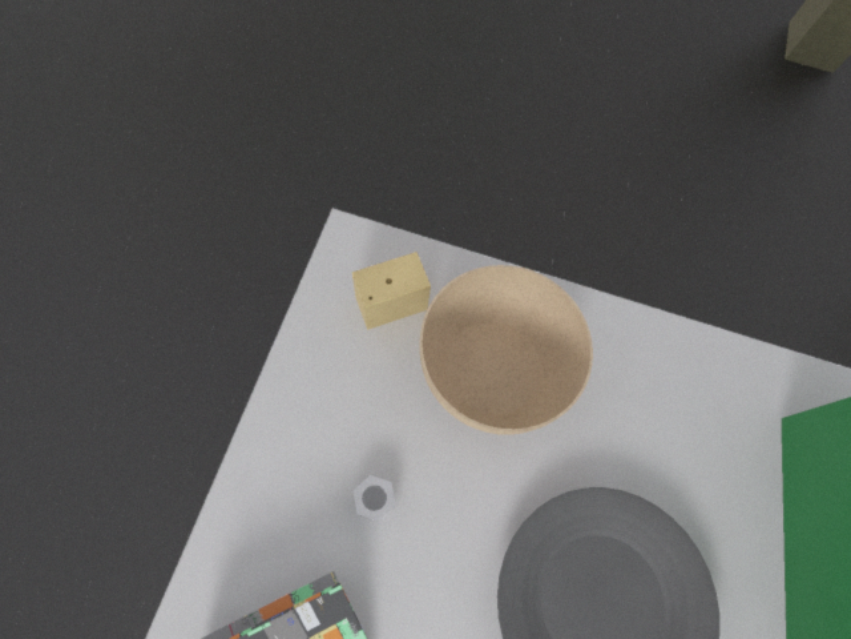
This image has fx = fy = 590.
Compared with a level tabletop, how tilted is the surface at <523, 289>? 76°.
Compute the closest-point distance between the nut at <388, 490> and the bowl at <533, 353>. 8.9 cm.
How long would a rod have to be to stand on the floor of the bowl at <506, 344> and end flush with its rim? 8.0 cm.
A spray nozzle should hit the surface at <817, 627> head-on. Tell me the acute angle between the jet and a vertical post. 90°.
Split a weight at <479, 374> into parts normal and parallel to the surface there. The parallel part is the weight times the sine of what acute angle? 0°.
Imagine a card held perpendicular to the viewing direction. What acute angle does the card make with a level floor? 21°.
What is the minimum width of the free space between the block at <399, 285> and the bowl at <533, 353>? 1.6 cm.
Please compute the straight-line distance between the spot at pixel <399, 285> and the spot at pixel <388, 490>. 20.5 cm.
